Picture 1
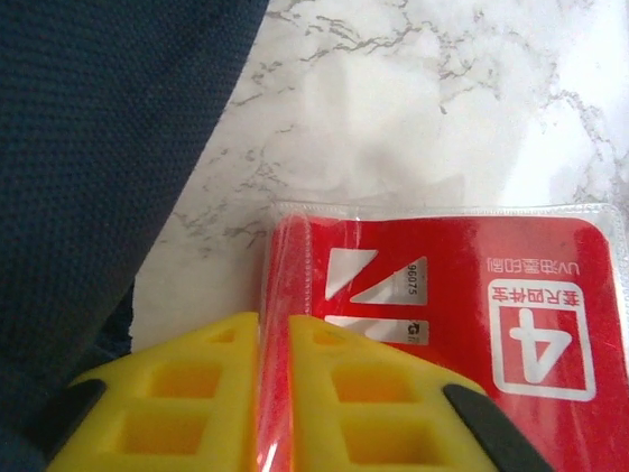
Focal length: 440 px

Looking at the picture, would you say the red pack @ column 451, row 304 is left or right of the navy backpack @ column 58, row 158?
right
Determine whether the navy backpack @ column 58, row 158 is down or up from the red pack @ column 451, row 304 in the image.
up
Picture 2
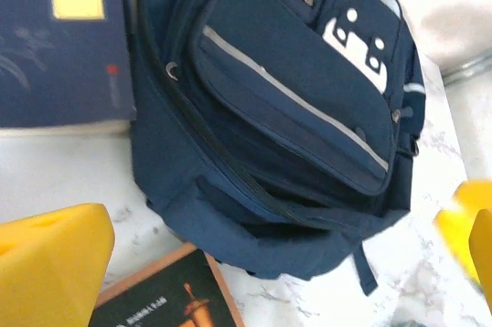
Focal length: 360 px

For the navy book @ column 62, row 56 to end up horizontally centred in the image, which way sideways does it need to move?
right
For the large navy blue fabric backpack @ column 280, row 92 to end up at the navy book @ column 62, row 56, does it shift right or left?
left
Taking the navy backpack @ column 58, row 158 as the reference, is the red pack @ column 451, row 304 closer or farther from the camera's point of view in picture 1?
farther
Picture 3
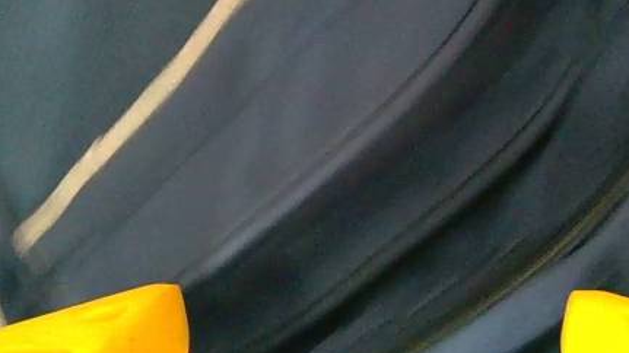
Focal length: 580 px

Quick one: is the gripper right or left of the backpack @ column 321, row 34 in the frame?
right
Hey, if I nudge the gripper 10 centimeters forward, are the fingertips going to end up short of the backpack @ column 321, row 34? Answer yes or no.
no
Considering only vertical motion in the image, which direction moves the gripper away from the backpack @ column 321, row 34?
down
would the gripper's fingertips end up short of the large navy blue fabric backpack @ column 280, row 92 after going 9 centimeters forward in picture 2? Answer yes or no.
yes
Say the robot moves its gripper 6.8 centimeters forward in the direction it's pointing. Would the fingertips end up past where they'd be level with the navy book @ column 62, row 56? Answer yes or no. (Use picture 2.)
no
